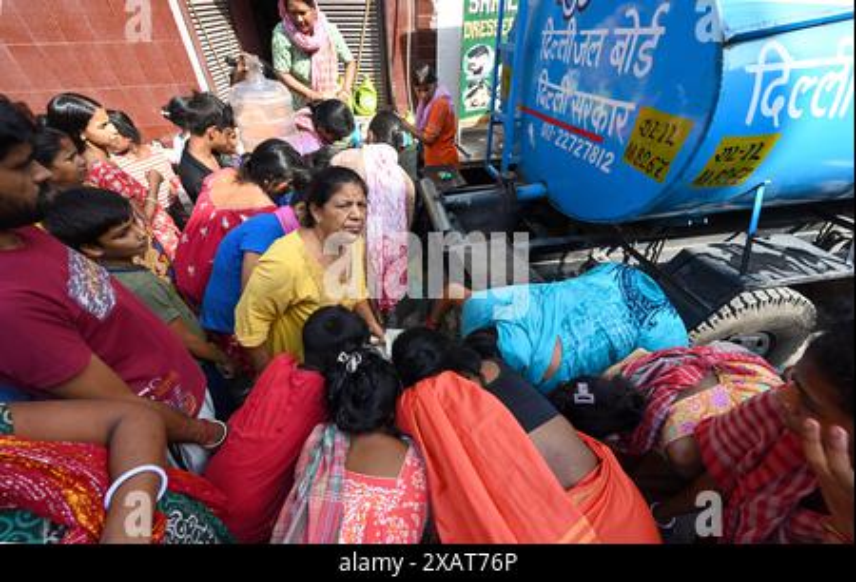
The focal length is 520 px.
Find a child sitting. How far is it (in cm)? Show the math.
Pixel: (116, 255)
Endpoints: (67, 191), (229, 409)
Size in the image = sqrt((229 - 67)**2 + (409 - 191)**2) = 272 px
Real size ~ 80.5 cm
Depth = focal length * real size / size in the image = 520 * 80.5 / 272 = 153.9 cm
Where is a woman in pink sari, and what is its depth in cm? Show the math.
Pixel: (385, 208)
Endpoints: (379, 115), (390, 310)
Size in the image = sqrt((390 - 379)**2 + (310 - 115)**2) = 195 px
Real size ~ 85.2 cm
Depth = focal length * real size / size in the image = 520 * 85.2 / 195 = 227.2 cm
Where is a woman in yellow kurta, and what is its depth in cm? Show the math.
Pixel: (309, 271)
Endpoints: (253, 364), (362, 179)
Size in the image = sqrt((362 - 253)**2 + (364 - 179)**2) = 215 px
Real size ~ 69.6 cm
Depth = focal length * real size / size in the image = 520 * 69.6 / 215 = 168.3 cm
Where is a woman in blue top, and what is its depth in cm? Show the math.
Pixel: (575, 324)
Endpoints: (434, 320), (678, 316)
Size in the image = sqrt((678 - 434)**2 + (320 - 316)**2) = 244 px
Real size ~ 82.8 cm
Depth = focal length * real size / size in the image = 520 * 82.8 / 244 = 176.5 cm
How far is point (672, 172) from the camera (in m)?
1.640
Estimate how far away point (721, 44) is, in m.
1.430
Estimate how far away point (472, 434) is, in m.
1.217
